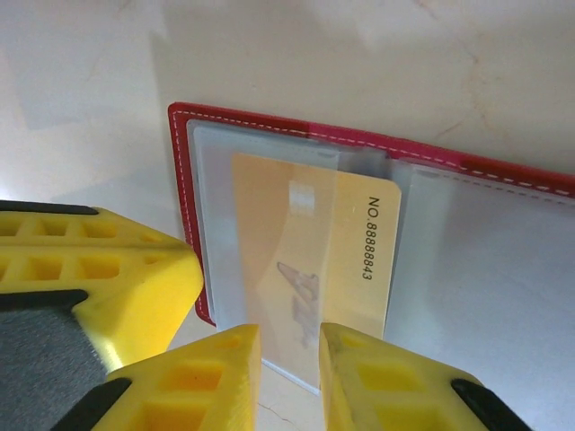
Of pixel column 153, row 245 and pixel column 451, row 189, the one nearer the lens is pixel column 451, row 189.
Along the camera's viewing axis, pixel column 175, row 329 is 10 centimeters out.
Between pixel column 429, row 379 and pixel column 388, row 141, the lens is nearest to pixel column 429, row 379.
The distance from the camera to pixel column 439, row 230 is 9 centimeters.
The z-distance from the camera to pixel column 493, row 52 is 7 centimeters.
